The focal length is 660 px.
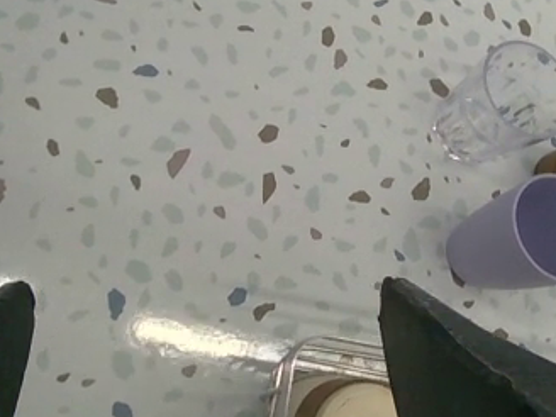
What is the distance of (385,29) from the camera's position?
601mm

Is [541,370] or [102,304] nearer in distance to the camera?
[541,370]

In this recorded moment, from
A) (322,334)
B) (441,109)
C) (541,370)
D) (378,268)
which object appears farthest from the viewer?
(441,109)

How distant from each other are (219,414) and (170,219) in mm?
144

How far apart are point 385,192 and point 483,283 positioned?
10.6cm

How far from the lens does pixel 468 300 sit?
55.4 centimetres

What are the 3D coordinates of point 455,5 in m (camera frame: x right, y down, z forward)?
(0.170, -0.195, 0.634)

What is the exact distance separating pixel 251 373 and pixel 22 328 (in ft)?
1.17

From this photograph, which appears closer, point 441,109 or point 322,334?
point 322,334

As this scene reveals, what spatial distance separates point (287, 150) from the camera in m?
0.54

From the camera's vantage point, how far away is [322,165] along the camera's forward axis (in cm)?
54.4

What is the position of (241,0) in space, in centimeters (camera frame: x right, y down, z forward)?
(-3.1, -17.9, 56.1)

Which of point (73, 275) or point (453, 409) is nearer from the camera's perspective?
point (453, 409)

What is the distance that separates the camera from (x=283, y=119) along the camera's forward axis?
54.4cm

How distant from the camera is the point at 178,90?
1.711 ft

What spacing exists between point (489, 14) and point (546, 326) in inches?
11.73

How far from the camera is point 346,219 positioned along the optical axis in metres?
0.54

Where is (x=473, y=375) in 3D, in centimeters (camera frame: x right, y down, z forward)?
(2.7, 2.3, 9.4)

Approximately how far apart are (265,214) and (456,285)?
0.563 ft

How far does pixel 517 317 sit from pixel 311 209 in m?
0.20

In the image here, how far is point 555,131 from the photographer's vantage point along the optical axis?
1.712 ft

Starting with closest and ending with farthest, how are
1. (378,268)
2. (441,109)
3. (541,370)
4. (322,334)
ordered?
1. (541,370)
2. (322,334)
3. (378,268)
4. (441,109)

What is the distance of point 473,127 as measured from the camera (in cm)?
53.3
